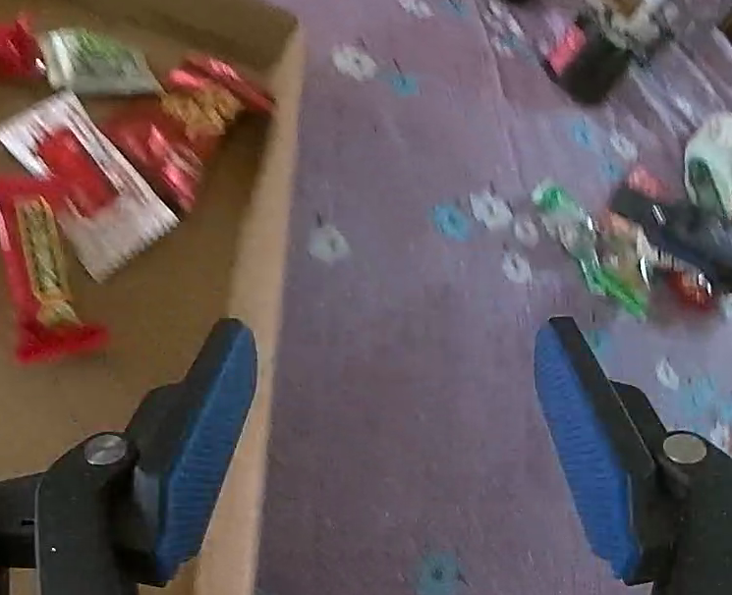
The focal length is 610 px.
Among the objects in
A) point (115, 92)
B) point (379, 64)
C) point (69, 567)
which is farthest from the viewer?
point (379, 64)

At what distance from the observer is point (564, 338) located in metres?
0.11

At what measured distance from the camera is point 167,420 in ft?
0.30

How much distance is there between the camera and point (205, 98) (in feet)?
0.76

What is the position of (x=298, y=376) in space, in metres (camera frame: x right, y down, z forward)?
(-0.025, 0.030, 0.227)

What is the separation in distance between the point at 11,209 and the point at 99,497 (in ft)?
0.45

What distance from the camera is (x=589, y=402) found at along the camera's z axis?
0.300 ft

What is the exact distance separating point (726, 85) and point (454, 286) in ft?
1.77

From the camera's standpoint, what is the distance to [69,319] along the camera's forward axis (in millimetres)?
175

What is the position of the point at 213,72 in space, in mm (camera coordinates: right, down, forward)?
(-69, -98, 251)

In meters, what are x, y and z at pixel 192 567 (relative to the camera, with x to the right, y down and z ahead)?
(-0.055, 0.089, 0.176)

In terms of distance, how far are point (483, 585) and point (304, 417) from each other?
0.10m

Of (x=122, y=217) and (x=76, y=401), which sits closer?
(x=76, y=401)

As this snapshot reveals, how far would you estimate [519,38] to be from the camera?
415 millimetres

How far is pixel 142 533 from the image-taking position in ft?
0.24

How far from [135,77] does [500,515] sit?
237 millimetres

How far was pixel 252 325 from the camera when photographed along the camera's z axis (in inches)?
7.89

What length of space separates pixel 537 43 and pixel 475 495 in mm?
346

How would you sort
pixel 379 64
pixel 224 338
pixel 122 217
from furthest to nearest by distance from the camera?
pixel 379 64
pixel 122 217
pixel 224 338

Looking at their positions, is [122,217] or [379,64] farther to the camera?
[379,64]

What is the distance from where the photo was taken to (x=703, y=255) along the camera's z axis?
22.5 centimetres

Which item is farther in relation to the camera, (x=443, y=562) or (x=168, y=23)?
(x=168, y=23)

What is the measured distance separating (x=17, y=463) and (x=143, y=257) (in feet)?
0.29
